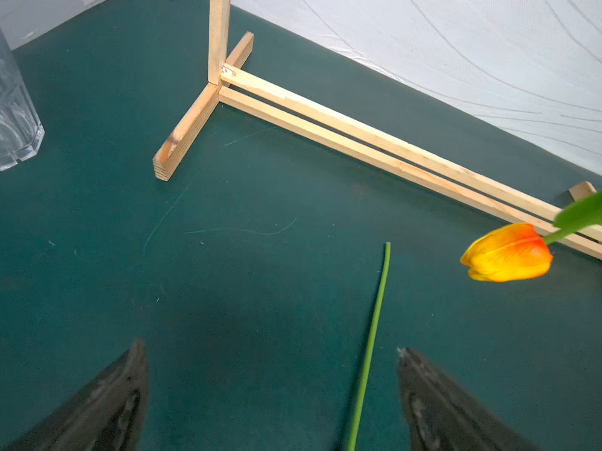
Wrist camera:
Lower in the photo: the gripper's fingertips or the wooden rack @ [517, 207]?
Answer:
the gripper's fingertips
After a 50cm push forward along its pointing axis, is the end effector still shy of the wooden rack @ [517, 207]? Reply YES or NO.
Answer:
NO
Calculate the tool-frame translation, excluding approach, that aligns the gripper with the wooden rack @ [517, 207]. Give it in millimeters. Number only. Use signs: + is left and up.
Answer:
(-306, -44)
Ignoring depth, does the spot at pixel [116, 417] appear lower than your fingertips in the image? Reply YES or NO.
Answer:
YES
